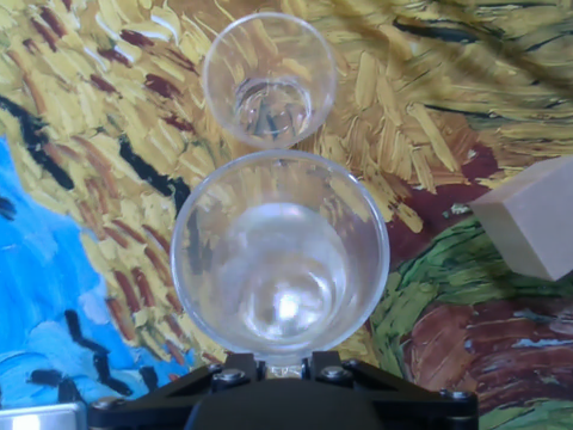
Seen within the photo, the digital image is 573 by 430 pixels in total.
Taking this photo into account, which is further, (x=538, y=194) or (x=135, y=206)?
(x=135, y=206)

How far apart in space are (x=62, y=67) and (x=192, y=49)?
9.3 cm

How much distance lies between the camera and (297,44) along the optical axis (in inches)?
15.24

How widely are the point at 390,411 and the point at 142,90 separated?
1.074 ft

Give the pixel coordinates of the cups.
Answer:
(281,269)

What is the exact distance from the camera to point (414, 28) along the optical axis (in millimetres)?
390

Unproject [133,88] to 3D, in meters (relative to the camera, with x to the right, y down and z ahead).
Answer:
(-0.110, -0.091, 0.389)

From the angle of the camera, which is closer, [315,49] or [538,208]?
[538,208]

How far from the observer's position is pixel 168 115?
389mm

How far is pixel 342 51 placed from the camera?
390 mm

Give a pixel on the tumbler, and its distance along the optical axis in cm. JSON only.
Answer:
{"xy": [269, 81], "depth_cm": 38.8}

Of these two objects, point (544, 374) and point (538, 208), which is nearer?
point (538, 208)

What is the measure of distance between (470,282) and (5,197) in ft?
1.102

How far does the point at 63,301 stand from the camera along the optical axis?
38.4 centimetres

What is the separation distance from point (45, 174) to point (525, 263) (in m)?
0.336

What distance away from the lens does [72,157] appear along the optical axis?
0.387m

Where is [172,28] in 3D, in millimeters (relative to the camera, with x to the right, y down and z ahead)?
(-82, -135, 391)

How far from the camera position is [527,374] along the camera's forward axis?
39.2 cm

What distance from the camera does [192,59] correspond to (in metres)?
0.390
